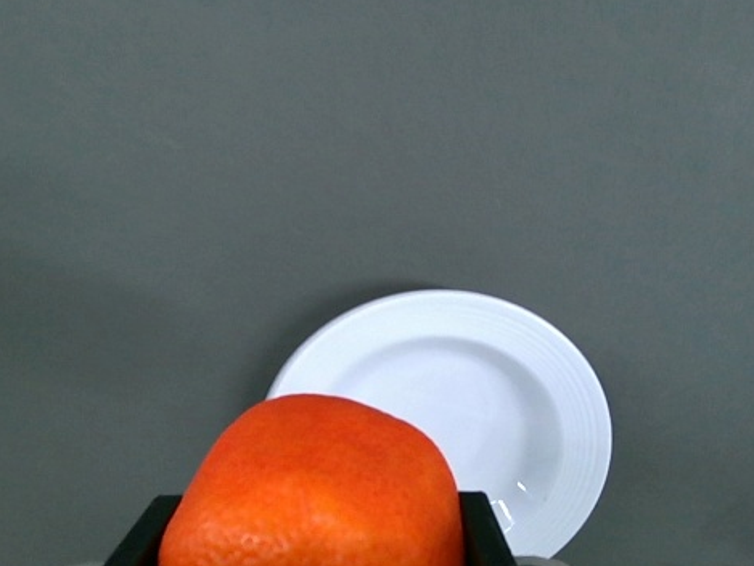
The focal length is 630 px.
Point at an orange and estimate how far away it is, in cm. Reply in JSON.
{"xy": [312, 557], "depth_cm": 11.5}
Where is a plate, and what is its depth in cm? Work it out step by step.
Location: (462, 364)
Opposite edges: (341, 316), (604, 484)
Size in pixels = sqrt((604 - 341)**2 + (484 - 316)**2) = 312 px
Physical size ~ 20.0 cm
Depth = focal length * physical size / size in pixels = 630 * 20.0 / 312 = 40.4 cm
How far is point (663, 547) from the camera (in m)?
0.450
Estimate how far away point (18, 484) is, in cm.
43.7
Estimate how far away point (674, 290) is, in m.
0.390
